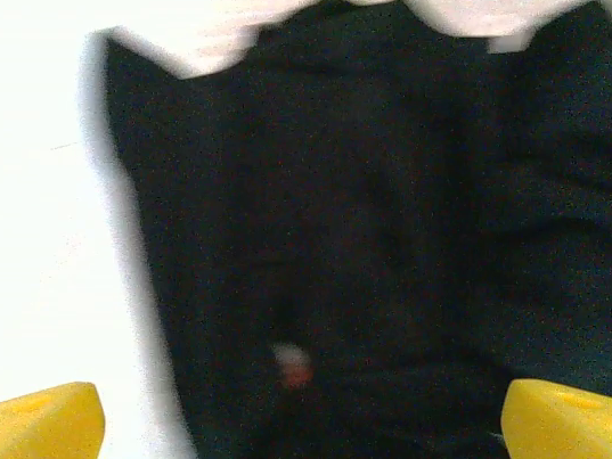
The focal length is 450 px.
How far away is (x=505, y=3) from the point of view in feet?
1.238

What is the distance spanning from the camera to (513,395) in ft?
0.301

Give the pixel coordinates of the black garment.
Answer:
(388,251)

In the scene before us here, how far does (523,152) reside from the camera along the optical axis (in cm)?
21.9

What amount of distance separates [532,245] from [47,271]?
0.252m

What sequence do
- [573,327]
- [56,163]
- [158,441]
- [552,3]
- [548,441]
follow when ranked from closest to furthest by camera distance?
[548,441] < [573,327] < [158,441] < [56,163] < [552,3]

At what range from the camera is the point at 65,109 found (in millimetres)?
282

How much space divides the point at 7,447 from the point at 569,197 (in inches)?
8.48

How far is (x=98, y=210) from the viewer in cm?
26.2

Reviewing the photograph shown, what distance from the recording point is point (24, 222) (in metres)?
0.253

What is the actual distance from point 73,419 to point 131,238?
0.188m

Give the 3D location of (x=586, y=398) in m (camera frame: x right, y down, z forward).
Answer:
(0.051, 0.031, 0.081)

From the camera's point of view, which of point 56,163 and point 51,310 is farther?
point 56,163

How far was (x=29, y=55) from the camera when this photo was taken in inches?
11.53

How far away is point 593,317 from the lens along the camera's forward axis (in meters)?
0.188

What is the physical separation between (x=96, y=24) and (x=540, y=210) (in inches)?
12.03

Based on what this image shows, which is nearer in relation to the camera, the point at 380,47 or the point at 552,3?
the point at 380,47

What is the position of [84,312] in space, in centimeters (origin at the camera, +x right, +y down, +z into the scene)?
(-12.1, 4.5, 24.0)
